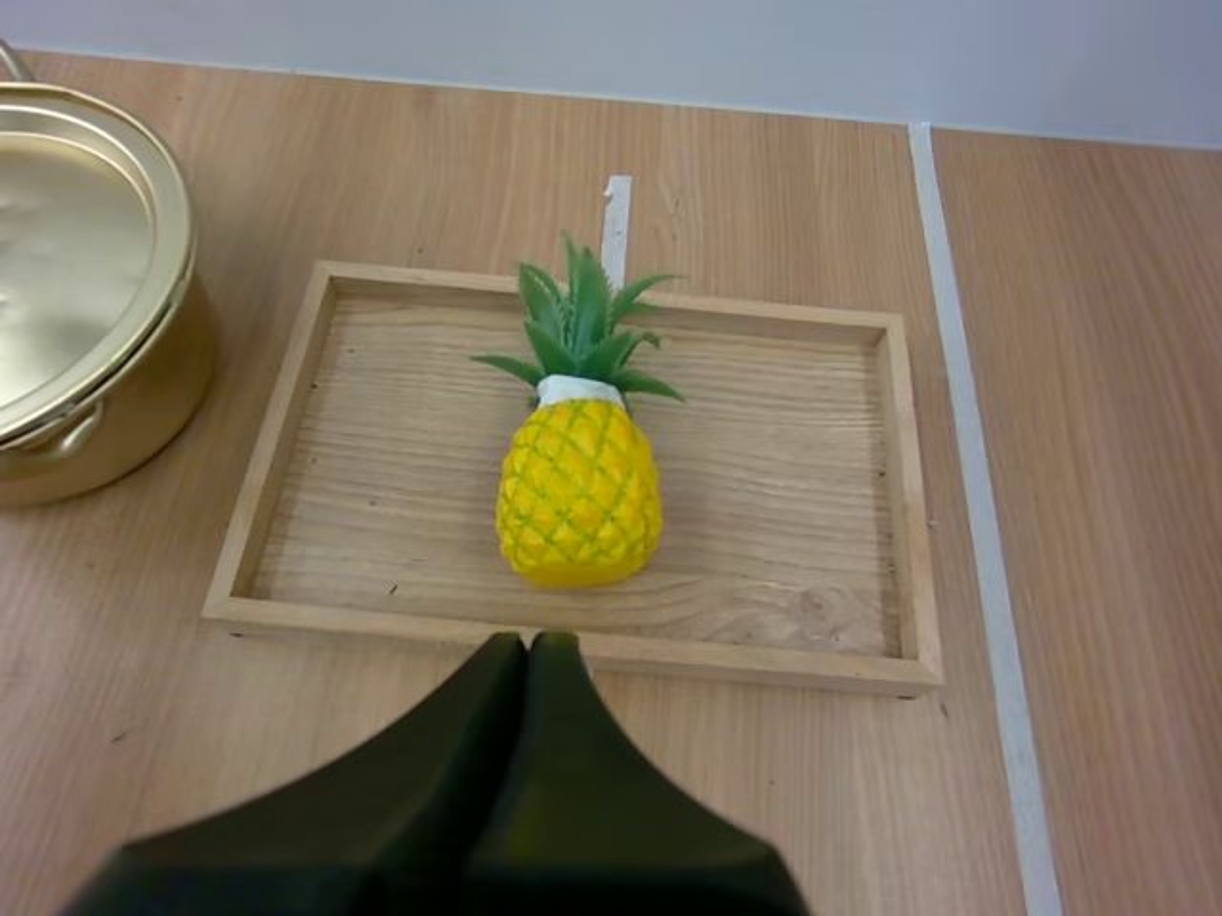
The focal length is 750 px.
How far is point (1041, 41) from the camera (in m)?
0.366
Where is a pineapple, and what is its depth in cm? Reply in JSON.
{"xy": [579, 504], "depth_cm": 23.8}
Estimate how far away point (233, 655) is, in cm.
27.7
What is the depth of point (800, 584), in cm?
28.9
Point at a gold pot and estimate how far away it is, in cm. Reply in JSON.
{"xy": [107, 342], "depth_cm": 24.7}
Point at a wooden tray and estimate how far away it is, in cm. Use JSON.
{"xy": [787, 573], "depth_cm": 29.1}
